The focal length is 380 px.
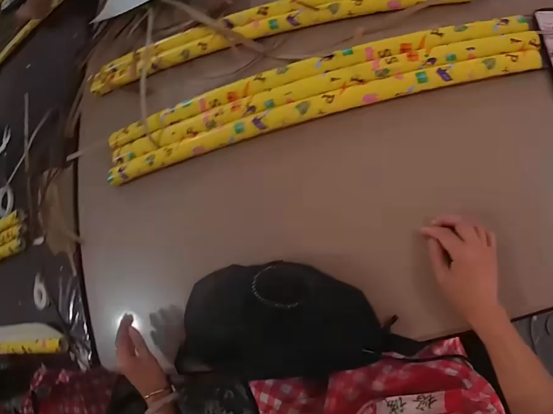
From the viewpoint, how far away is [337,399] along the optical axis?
1.782 feet

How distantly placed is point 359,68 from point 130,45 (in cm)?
46.2

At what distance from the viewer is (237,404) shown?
51.71 inches

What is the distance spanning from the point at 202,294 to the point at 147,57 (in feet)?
1.40

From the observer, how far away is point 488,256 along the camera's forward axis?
1.286 feet

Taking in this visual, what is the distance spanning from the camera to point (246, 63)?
0.58 metres

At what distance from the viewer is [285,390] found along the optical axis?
621 mm

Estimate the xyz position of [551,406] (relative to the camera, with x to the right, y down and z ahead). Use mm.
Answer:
(283, 229, 291)

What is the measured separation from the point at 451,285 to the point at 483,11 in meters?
0.40

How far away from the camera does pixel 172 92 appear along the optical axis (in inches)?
25.20

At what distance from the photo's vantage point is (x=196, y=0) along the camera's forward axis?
59.2 centimetres

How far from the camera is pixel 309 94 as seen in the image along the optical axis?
50.4cm

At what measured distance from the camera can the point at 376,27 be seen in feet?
1.62

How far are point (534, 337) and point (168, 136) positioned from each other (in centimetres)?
120.1

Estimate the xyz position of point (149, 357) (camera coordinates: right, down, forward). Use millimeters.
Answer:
(-191, 206, 488)

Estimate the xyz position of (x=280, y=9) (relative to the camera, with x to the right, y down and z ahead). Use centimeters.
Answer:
(-0.9, -31.0, 54.6)

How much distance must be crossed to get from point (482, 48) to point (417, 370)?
49.5cm
